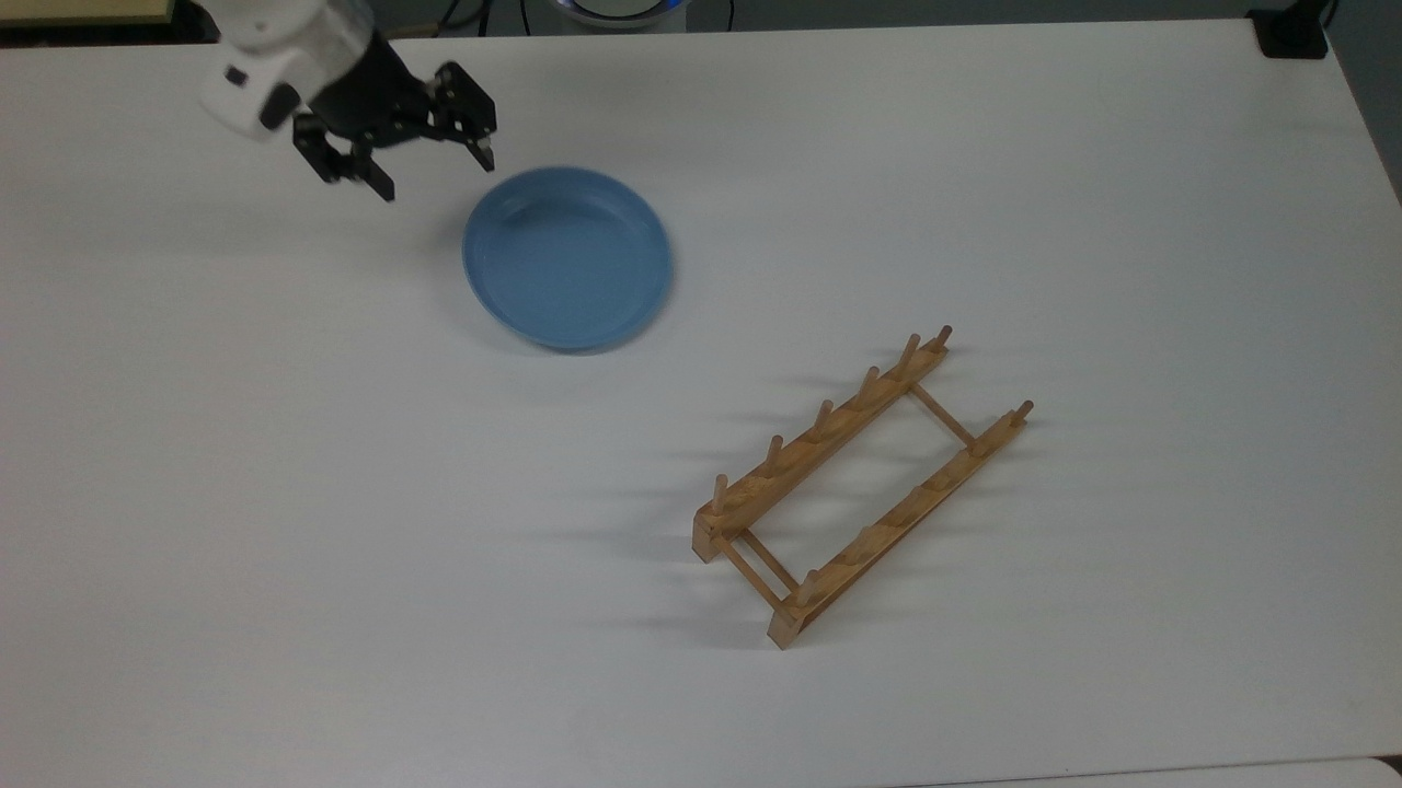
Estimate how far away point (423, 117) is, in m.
0.753
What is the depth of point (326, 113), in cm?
70.3
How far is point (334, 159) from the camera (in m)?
0.799
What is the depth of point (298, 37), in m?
0.628
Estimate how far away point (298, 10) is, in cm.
61.5
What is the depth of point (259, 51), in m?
0.632
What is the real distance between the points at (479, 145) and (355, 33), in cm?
15.6
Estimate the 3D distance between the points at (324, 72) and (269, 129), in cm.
5.3
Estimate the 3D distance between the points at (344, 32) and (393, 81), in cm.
6.4
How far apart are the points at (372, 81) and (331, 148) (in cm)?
12.6
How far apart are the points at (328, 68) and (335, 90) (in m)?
0.026
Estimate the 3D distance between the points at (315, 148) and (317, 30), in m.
0.149
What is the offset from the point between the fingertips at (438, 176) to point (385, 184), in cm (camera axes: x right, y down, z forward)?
-4.4, 0.8, -0.6
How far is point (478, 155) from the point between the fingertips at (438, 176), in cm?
5.3
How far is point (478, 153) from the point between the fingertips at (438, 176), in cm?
5.6
